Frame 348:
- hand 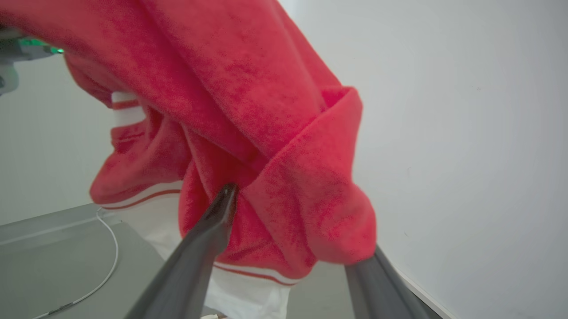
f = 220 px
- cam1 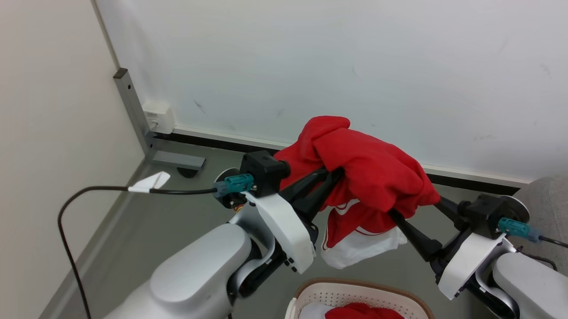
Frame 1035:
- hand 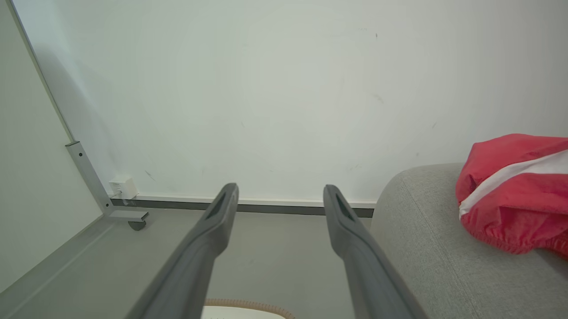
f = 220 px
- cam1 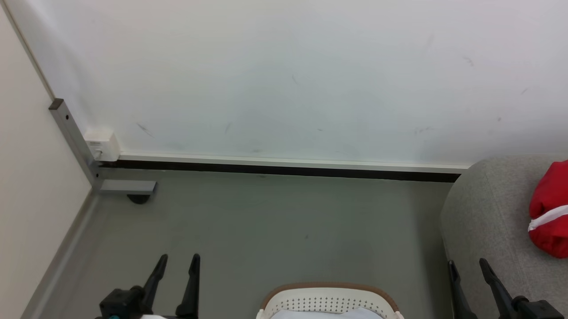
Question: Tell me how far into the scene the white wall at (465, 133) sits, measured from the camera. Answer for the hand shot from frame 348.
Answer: I'd estimate 386 mm.

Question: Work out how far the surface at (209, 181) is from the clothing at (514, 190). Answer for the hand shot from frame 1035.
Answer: Close to 855 mm.

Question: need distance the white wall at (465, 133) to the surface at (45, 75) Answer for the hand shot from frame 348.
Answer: Somewhere around 914 mm.

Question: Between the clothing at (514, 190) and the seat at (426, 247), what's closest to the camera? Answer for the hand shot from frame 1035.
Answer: It's the clothing.

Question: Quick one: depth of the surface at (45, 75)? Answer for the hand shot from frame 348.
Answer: The surface at (45, 75) sits about 473 mm away.

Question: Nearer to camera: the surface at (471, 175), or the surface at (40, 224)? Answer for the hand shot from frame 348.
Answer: That's the surface at (471, 175).

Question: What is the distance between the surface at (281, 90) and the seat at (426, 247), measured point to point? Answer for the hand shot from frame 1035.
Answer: Just about 548 mm.

